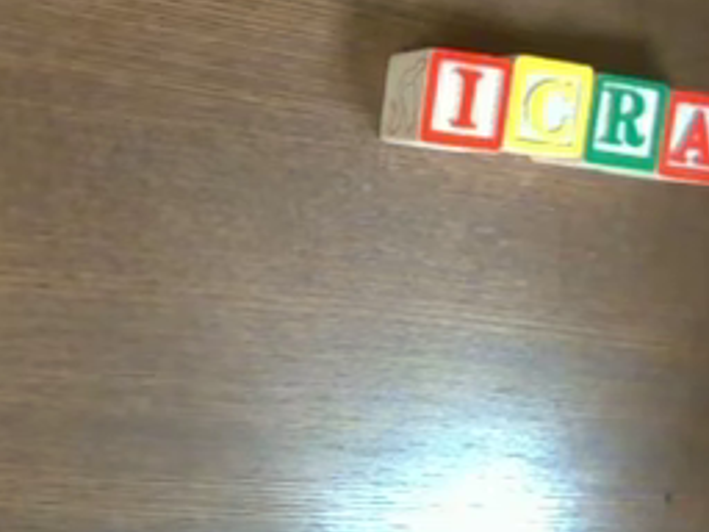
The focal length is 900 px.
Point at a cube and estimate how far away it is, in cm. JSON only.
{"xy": [555, 84], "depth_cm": 29.1}
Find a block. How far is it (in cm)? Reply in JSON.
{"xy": [702, 112], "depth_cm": 30.8}
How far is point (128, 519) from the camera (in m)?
0.306
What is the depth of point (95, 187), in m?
0.286
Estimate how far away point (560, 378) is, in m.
0.346
